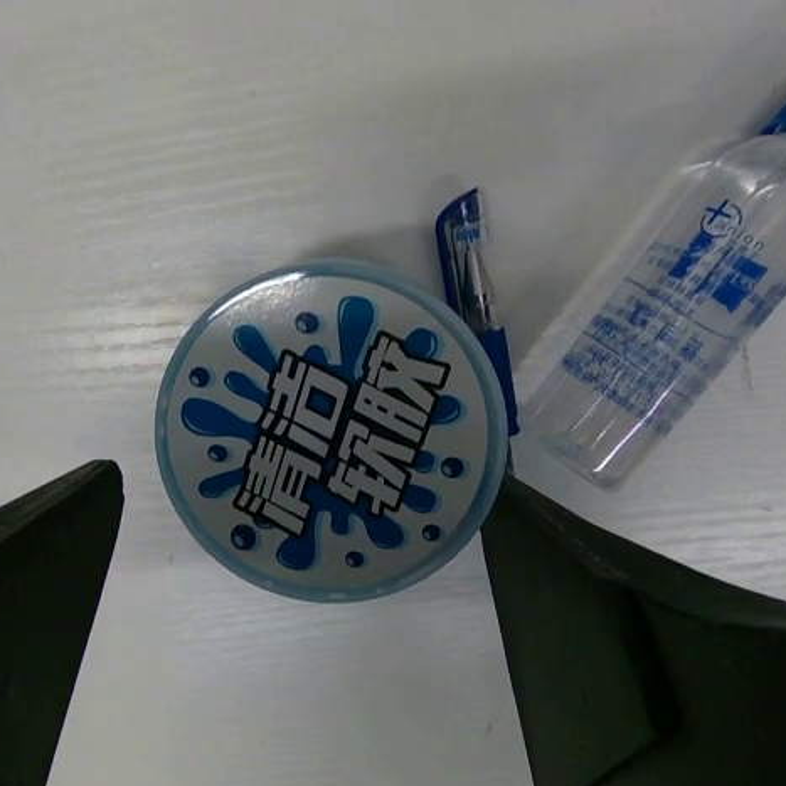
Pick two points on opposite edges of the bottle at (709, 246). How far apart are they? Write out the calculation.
Real span ≈ 3.7 cm
Endpoints: (665, 208), (777, 305)
Span in pixels = √((777 - 665)² + (305 - 208)²) = 148 px
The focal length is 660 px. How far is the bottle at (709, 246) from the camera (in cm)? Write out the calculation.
Distance = focal length · real span / span in pixels = 660 · 3.7 / 148 = 16.5 cm
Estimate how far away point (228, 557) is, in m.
0.126
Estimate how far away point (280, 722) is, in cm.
21.3
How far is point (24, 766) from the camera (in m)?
0.105
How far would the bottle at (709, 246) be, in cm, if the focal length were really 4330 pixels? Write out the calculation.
Distance = focal length · real span / span in pixels = 4330 · 3.7 / 148 = 108.2 cm
